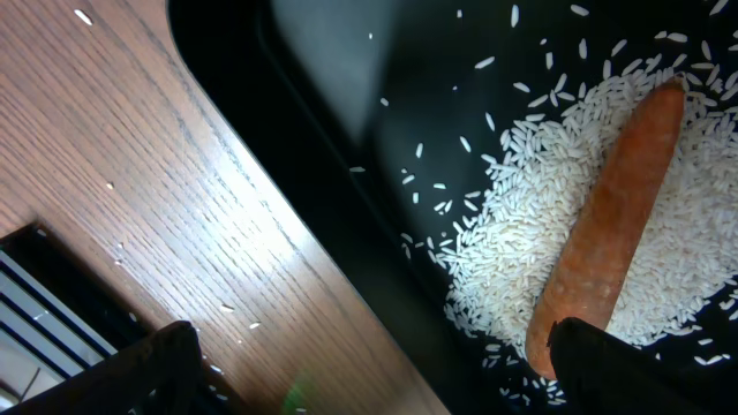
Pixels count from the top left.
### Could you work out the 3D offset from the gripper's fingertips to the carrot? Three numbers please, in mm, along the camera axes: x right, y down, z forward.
(86, -7, 51)

